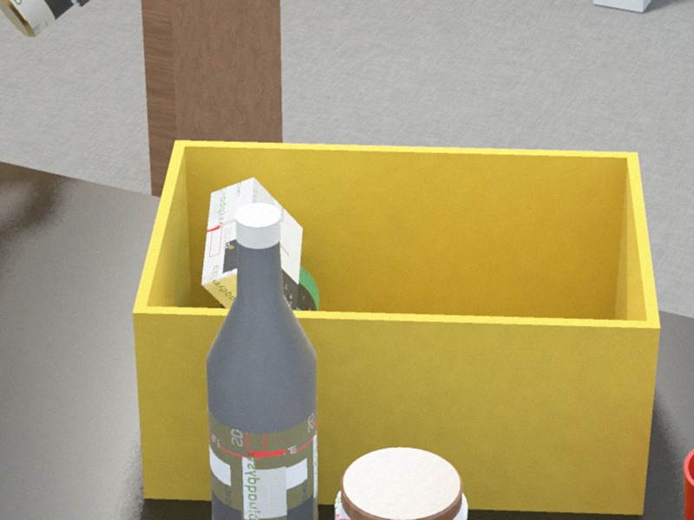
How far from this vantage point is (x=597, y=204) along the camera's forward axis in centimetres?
178.3

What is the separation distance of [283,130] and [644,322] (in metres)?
1.940

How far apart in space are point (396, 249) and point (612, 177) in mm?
191

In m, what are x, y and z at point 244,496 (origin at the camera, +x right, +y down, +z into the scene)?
(-0.072, 0.165, 1.500)

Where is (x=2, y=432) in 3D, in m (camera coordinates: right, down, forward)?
(-0.275, 0.138, 1.721)

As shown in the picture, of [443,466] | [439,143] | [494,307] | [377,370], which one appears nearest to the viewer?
[443,466]

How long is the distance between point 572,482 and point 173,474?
11.88 inches

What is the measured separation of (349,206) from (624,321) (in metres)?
0.327

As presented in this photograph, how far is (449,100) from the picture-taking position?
3.537 m

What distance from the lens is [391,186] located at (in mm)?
1784

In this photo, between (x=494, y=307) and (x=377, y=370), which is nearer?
(x=377, y=370)

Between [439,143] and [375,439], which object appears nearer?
[375,439]

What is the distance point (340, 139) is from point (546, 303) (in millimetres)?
1610

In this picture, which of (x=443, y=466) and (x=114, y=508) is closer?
(x=443, y=466)

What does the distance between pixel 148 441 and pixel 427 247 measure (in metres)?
0.325

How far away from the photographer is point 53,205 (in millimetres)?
2026

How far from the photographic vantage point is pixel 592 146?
340.5 cm

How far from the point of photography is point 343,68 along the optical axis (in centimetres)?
363.3

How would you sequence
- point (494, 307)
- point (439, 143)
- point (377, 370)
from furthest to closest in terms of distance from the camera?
point (439, 143), point (494, 307), point (377, 370)

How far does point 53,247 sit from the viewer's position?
6.439 ft

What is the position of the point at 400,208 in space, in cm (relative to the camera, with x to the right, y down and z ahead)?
(4.4, -4.3, 179.4)

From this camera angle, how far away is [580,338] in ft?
5.093

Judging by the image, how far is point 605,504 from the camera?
1.631m
